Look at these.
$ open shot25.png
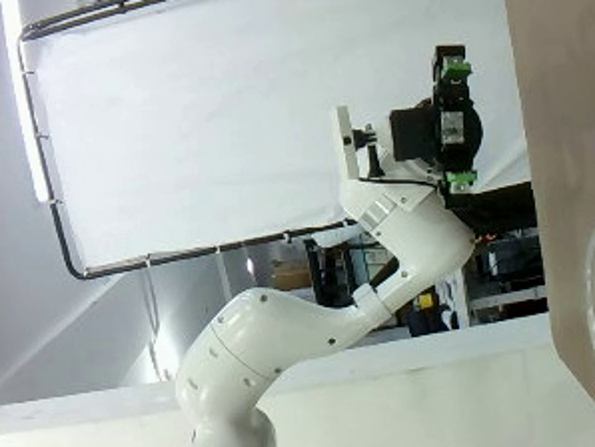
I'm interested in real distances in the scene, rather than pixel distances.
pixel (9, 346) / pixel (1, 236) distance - 0.48 m
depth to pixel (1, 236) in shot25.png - 2.99 m
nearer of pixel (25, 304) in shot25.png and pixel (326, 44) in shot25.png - Pixel (326, 44) in shot25.png
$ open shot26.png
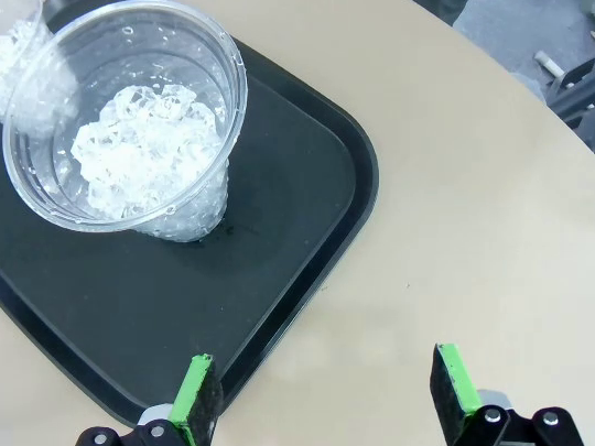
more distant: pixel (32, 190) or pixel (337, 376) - Pixel (337, 376)
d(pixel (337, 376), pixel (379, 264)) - 0.08 m
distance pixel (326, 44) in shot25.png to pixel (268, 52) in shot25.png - 0.19 m
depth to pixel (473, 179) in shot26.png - 0.28 m
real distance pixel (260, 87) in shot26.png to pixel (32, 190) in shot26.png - 0.20 m
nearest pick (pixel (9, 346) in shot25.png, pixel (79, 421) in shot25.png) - Pixel (79, 421) in shot25.png
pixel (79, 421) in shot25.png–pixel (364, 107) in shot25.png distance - 1.36 m
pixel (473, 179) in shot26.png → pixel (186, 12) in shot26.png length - 0.24 m
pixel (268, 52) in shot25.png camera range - 2.31 m
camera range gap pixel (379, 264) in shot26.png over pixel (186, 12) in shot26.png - 0.14 m
